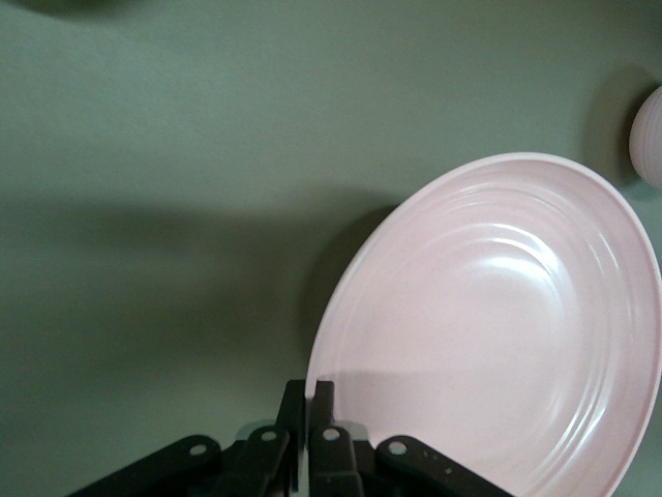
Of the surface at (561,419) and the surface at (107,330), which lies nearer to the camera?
the surface at (561,419)
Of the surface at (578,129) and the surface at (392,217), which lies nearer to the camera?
the surface at (392,217)
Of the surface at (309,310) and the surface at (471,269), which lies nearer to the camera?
the surface at (471,269)
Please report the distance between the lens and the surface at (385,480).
~106 millimeters
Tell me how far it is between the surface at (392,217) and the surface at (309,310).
~201 millimeters
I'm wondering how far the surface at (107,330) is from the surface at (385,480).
~253 millimeters
